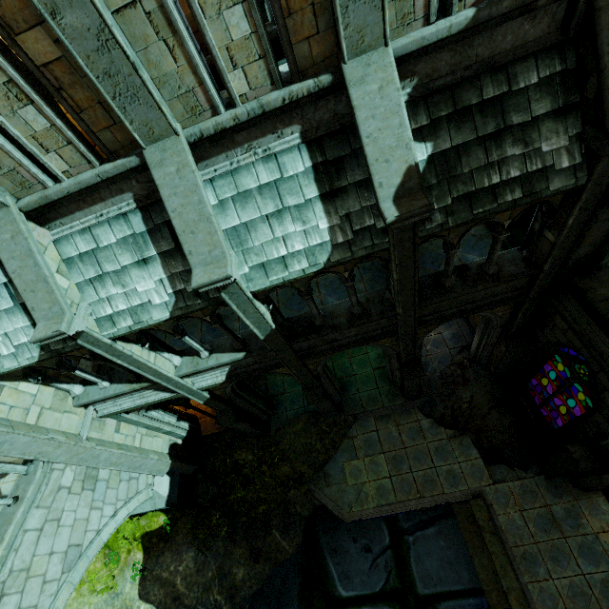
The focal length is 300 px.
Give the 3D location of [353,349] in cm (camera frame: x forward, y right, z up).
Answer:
(1372, 221, -204)

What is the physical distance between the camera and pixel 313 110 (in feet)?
15.8

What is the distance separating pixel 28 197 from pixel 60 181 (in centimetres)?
64

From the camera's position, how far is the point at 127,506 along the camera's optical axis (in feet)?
32.0

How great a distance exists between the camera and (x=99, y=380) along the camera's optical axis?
8445 millimetres

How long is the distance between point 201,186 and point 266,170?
115 cm

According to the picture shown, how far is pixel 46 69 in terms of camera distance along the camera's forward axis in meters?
3.98

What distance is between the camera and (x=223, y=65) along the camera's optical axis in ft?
13.7

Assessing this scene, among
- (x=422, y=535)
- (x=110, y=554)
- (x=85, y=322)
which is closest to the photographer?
(x=85, y=322)

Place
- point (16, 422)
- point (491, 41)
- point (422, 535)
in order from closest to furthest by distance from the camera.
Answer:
point (491, 41) < point (16, 422) < point (422, 535)

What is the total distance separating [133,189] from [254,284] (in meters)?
2.68

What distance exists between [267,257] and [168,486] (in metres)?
10.2

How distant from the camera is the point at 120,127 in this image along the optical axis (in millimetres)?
4641

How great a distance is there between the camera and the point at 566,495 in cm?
935

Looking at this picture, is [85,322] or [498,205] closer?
[498,205]

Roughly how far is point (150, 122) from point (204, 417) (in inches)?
475

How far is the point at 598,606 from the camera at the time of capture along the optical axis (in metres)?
8.05

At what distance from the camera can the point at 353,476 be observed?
11.2 meters

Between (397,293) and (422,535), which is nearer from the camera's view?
(397,293)

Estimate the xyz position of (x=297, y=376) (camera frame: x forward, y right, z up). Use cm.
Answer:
(919, -22, -217)

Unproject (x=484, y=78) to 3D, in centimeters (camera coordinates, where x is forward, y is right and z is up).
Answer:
(463, 274, 344)

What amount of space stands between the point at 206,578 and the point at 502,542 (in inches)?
395

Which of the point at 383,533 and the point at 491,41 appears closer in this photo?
the point at 491,41
